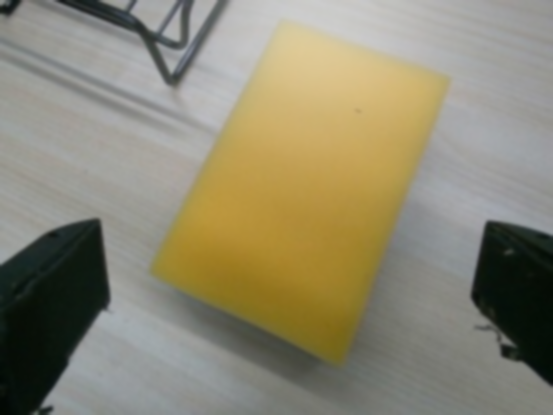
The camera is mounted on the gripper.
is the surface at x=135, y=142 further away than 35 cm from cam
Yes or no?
No.
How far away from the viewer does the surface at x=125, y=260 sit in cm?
15.8 cm.
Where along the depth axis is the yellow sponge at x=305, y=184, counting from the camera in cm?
13.7 cm.
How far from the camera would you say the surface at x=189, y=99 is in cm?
17.8 cm.
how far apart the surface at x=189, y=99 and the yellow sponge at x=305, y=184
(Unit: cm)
7.9 cm.
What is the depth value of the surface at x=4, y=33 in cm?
19.0 cm.
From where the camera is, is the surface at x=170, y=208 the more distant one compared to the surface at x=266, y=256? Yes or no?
Yes.
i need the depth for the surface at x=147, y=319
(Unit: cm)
15.2 cm.
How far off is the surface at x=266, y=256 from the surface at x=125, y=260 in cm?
6.8 cm.
